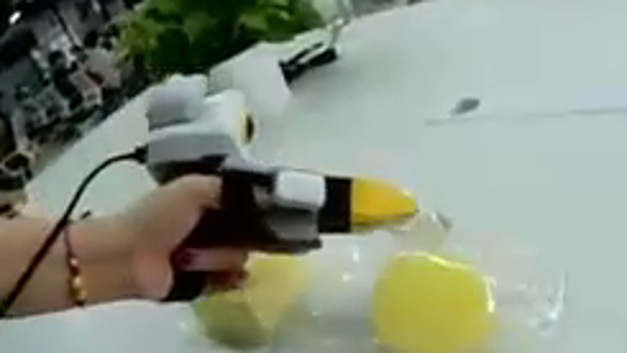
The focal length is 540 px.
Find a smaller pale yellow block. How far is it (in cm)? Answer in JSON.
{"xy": [239, 318], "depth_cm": 44.0}
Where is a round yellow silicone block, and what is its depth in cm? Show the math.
Position in the image: (433, 300)
Edges: (374, 297), (490, 336)
Span in the image = sqrt((490 - 374)^2 + (336 - 297)^2) = 122 px
True span: about 7.9 cm
Distance from the camera = focal length * true span / span in the image = 540 * 7.9 / 122 = 35.0 cm
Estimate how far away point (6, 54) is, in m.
4.701
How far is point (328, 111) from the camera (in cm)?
84.2
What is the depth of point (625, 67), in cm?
57.8
